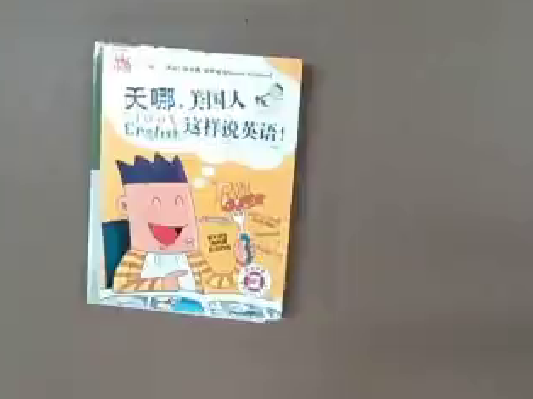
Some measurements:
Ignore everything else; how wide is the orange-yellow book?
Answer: 18.7 cm.
